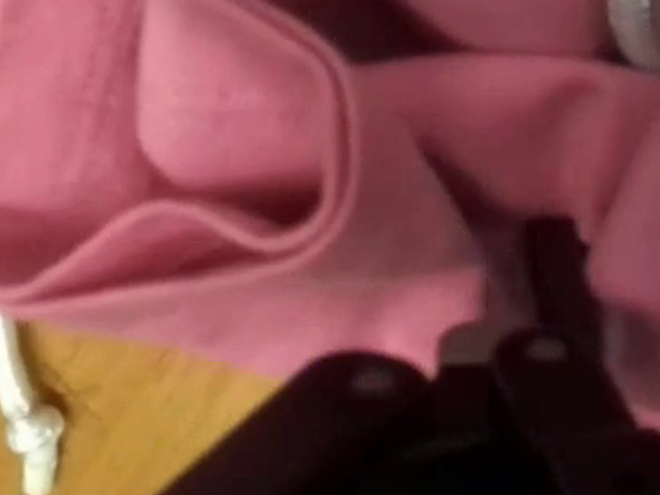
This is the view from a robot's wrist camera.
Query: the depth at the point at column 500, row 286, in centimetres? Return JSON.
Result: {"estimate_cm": 15.1}
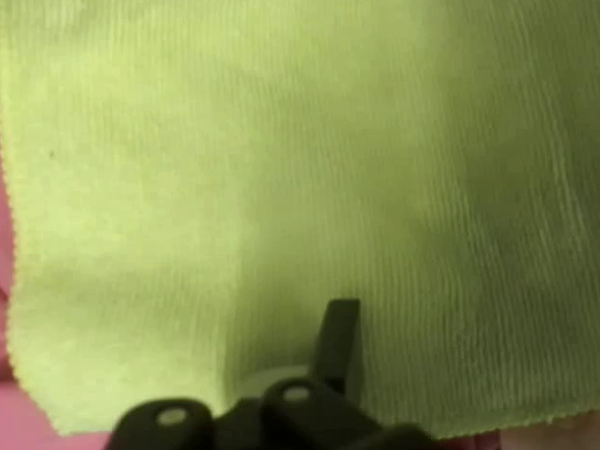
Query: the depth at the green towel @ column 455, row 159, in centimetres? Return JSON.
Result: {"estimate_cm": 16.9}
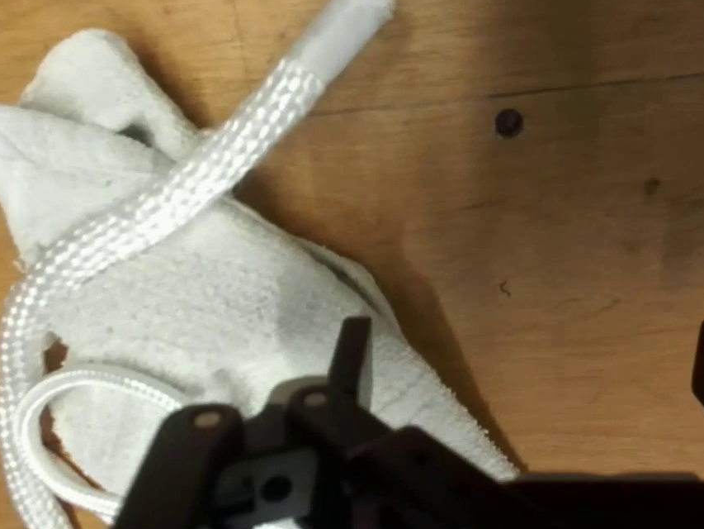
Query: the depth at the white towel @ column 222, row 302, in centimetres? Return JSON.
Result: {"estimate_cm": 18.1}
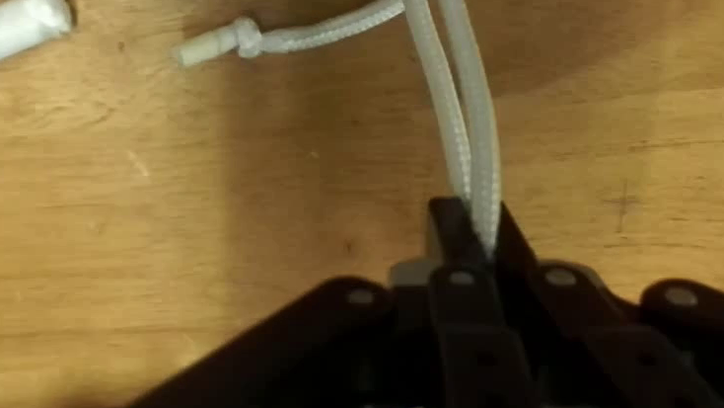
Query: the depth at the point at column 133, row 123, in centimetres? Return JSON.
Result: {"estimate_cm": 21.5}
